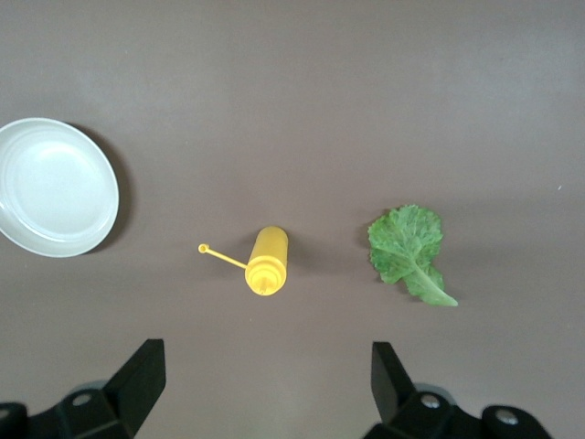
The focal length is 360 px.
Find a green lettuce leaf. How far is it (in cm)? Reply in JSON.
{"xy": [405, 235], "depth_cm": 51.6}
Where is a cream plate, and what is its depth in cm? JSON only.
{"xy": [59, 198], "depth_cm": 52.0}
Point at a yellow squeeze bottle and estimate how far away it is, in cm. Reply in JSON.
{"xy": [265, 273], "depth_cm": 39.0}
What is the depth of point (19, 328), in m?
0.578
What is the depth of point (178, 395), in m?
0.606
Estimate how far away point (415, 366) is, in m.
0.589
